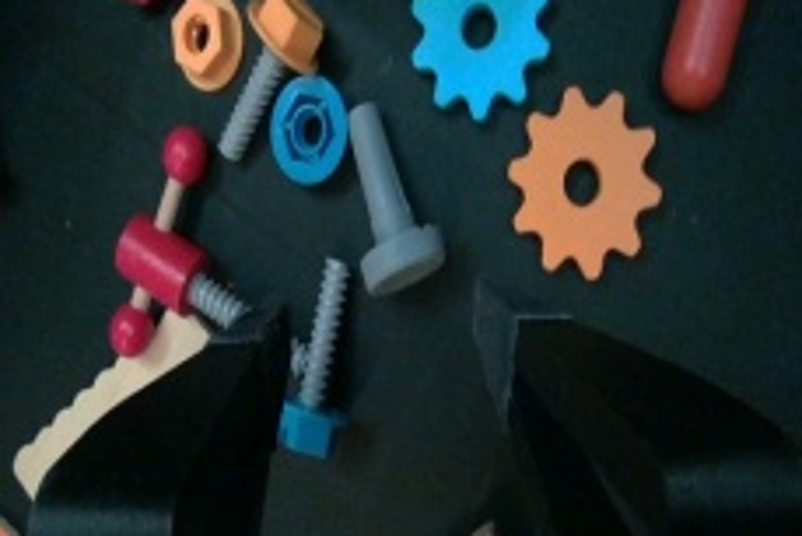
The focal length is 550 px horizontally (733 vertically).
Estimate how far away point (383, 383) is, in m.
0.235
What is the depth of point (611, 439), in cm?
8.1
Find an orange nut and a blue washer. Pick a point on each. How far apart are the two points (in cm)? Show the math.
Orange nut: pixel (208, 40), depth ≈ 25.5 cm
Blue washer: pixel (313, 134), depth ≈ 23.5 cm
Offset across the image ≈ 6.2 cm
Depth offset = 25.5 - 23.5 = 2.0 cm
Distance = √(offset across the image² + depth offset²) = √(6.2² + 2.0²) = 6.5 cm
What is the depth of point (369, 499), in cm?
23.9
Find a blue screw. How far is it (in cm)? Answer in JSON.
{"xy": [316, 390], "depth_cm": 22.4}
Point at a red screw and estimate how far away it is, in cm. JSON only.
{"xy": [159, 257], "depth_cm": 24.2}
